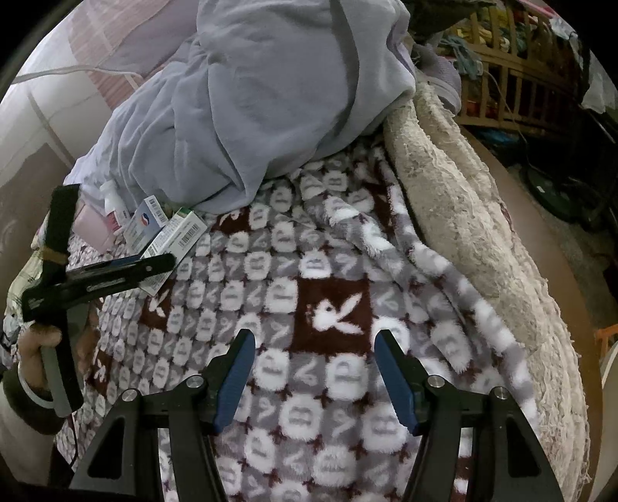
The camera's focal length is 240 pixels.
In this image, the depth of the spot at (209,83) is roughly 14.8 centimetres.
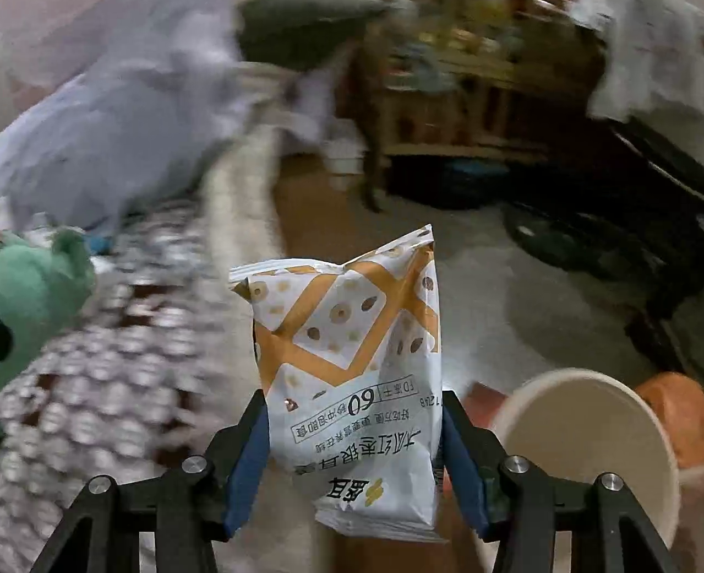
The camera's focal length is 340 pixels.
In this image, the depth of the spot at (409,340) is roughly 11.0 centimetres.
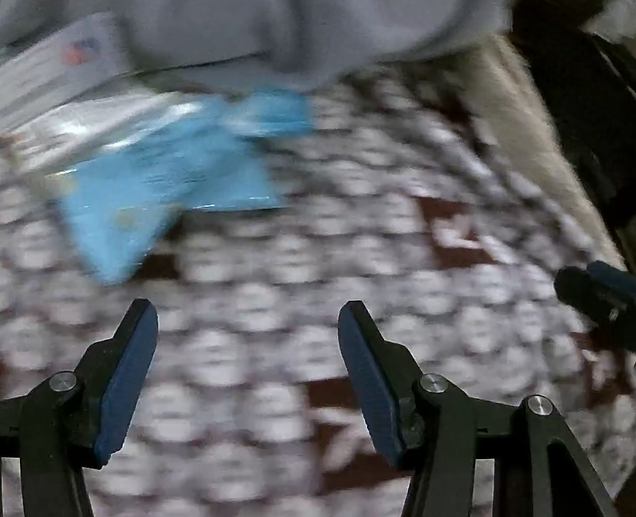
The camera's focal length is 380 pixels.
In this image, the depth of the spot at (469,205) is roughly 26.5 centimetres.
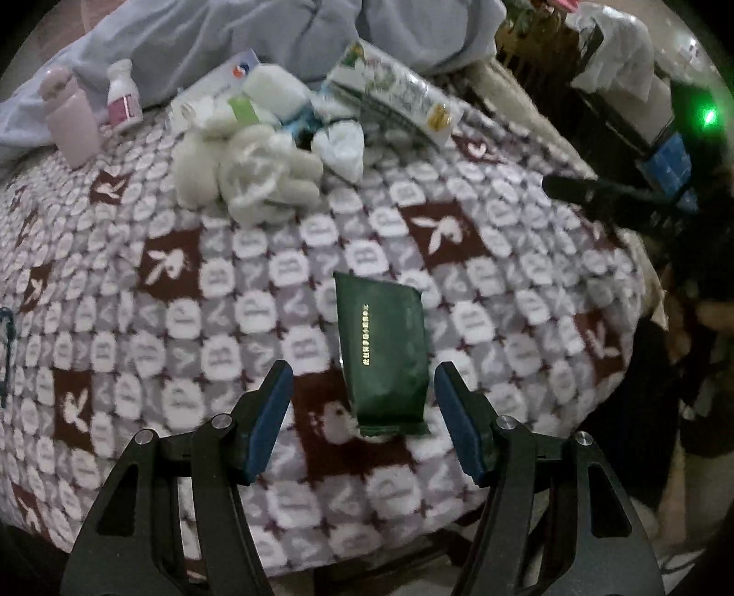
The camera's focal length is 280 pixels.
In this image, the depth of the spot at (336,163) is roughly 19.9 centimetres.
